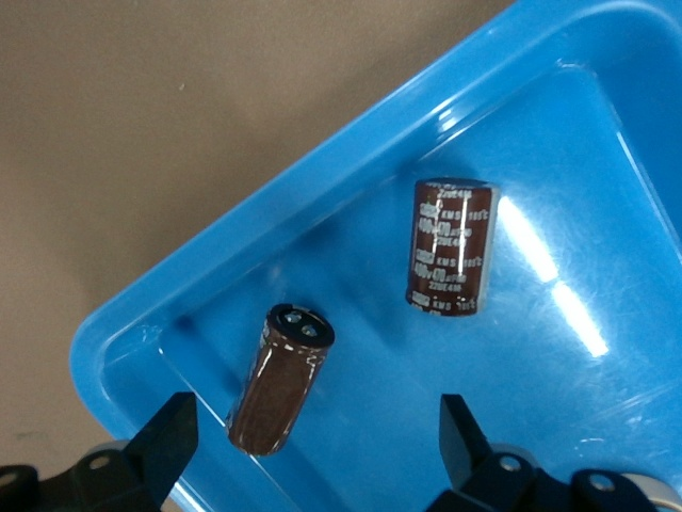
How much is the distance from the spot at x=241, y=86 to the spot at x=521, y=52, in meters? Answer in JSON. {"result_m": 0.099}
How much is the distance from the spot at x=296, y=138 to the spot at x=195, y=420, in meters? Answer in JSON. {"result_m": 0.114}
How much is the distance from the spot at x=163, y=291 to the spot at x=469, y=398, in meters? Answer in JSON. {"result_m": 0.139}
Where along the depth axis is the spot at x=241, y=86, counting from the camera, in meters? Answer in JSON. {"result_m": 0.158}
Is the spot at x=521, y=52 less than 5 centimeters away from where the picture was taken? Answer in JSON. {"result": false}
